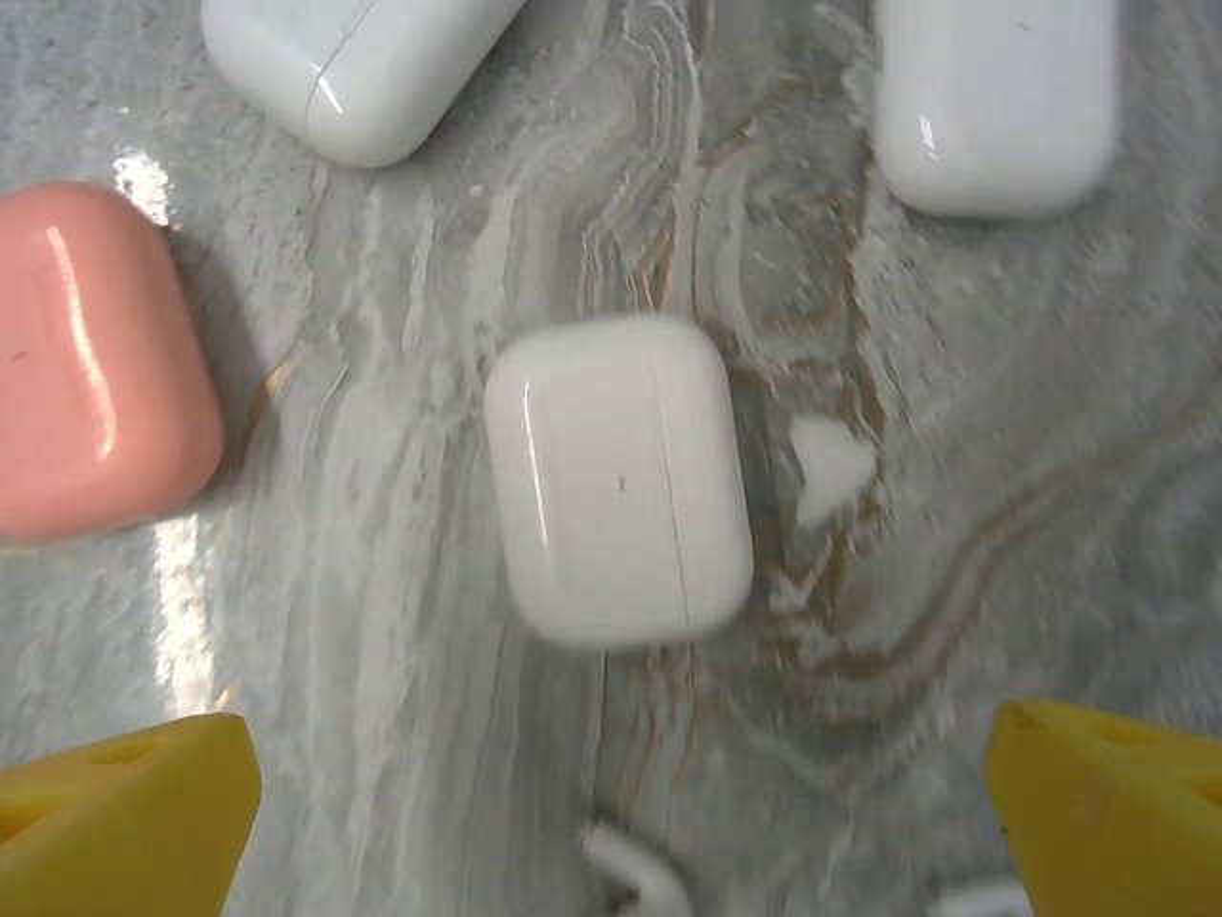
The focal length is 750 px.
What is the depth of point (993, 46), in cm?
13.4
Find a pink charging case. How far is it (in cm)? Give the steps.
Position in the image: (111, 430)
Endpoints: (111, 193), (111, 526)
Apparent size = 526 - 193 = 333 px
Actual size ≈ 5.8 cm
Distance from the camera = focal length * actual size / apparent size = 750 * 5.8 / 333 = 13.1 cm
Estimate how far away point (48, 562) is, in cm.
14.1
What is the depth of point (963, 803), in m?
0.153
